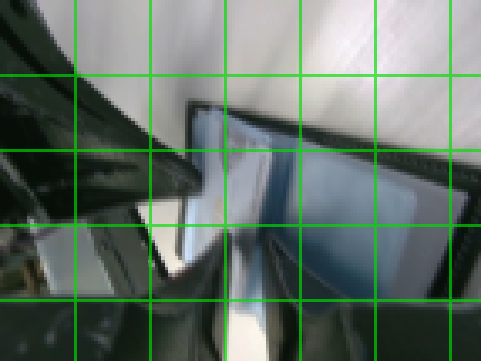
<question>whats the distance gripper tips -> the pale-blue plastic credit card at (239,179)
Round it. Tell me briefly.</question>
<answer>Close to 3 centimeters.</answer>
